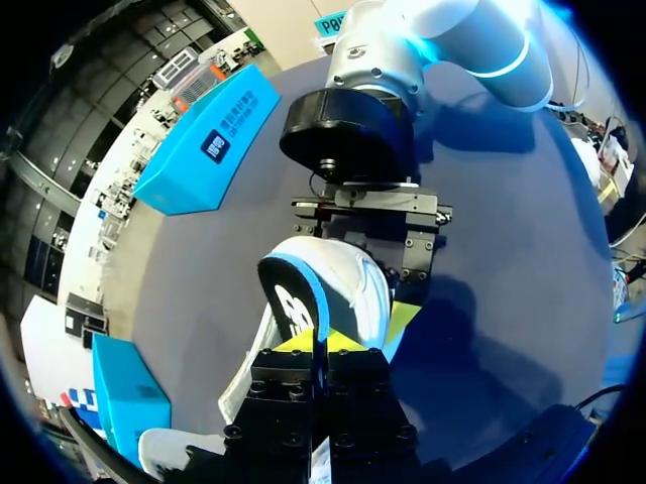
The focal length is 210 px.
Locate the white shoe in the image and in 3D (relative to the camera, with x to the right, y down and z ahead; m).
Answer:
(353, 287), at (0.016, 0.020, 0.104)

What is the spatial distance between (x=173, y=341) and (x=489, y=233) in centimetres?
50.6

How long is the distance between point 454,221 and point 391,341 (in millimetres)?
137

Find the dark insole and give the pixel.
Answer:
(294,304)

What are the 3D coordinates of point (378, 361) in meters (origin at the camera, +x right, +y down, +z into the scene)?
(0.024, 0.049, 0.079)

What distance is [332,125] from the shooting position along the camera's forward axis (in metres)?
0.09

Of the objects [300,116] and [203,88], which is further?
[203,88]

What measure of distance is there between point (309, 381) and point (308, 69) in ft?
2.58

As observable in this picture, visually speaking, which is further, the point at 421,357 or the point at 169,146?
the point at 169,146

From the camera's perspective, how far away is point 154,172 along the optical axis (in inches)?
17.55

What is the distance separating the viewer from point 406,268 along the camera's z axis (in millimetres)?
131

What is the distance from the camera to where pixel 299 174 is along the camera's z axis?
306 mm

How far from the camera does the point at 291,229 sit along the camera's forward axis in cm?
27.2

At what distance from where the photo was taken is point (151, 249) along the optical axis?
0.49 m

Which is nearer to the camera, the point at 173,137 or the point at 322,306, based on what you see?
the point at 322,306

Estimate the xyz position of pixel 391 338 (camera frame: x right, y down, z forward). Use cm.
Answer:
(4.7, 6.1, 12.9)

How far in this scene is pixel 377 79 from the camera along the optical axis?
0.12 meters

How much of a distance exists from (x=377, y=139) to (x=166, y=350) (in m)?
0.48

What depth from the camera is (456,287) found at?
16.3cm
